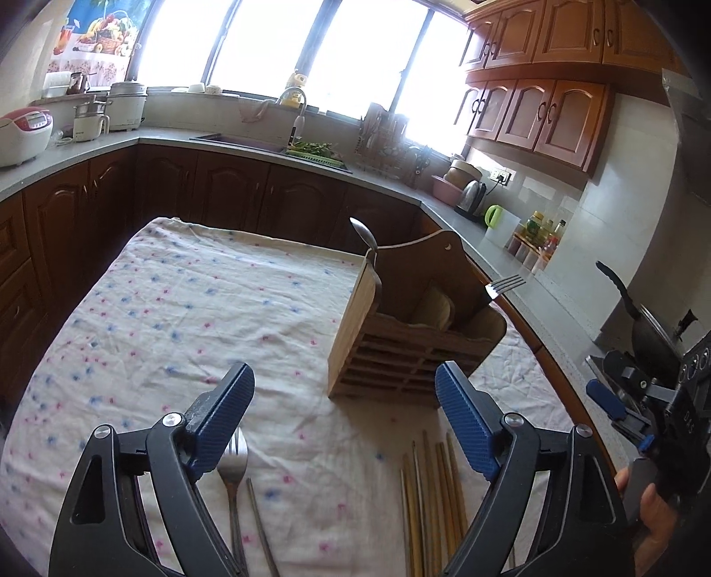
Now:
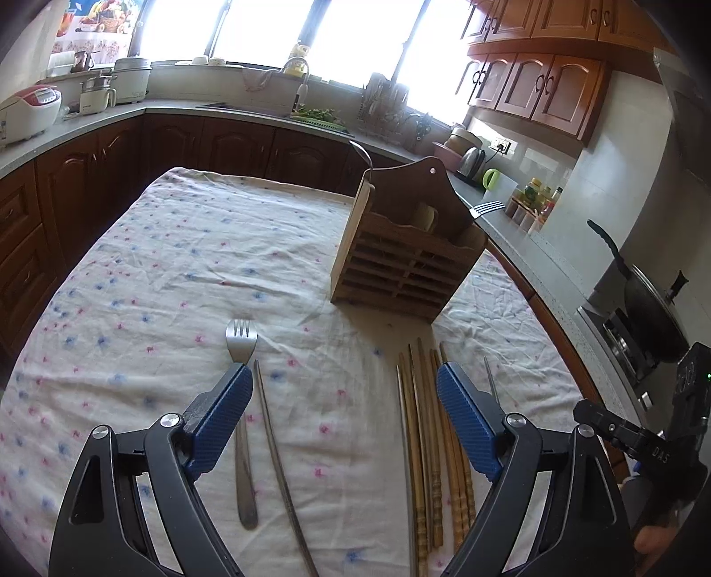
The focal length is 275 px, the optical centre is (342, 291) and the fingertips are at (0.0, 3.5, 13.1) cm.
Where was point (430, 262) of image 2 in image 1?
[441, 358]
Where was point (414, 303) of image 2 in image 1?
[421, 394]
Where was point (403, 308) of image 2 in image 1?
[408, 399]
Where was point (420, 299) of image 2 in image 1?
[427, 391]
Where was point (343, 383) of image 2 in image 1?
[343, 496]
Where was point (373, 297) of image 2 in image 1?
[375, 392]
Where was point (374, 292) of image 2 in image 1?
[376, 388]
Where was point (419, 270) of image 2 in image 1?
[428, 366]
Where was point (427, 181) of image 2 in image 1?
[440, 258]
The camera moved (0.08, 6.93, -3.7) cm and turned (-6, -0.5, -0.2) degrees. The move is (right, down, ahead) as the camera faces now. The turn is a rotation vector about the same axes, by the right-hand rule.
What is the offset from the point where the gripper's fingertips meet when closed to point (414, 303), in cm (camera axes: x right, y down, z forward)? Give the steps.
Match in image 1: (421, 394)
Lens distortion: too large to triangulate
Depth by eye ≈ 32.4 cm
Right of the camera ≈ 8.8 cm
Down from the camera ≈ 1.5 cm
From the fingertips = (right, down, depth) − fingertips = (8.8, 1.5, 32.4) − (0.0, 3.5, 13.1) = (8.8, -2.0, 19.3) cm
Would closing now pinch that exact spot? no
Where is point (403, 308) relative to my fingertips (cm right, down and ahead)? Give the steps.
Match in image 1: (408, 399)
Lens distortion: too large to triangulate
Depth by eye ≈ 32.8 cm
Right of the camera = (x − centre x) × depth ÷ focal length = (403 − 342) × 32.8 ÷ 275 = 7.3 cm
Down from the camera = (y − centre y) × depth ÷ focal length = (308 − 291) × 32.8 ÷ 275 = 2.0 cm
From the fingertips = (right, down, depth) − fingertips = (7.3, 2.0, 32.8) − (0.0, 3.5, 13.1) = (7.3, -1.5, 19.7) cm
Would closing now pinch that exact spot? no
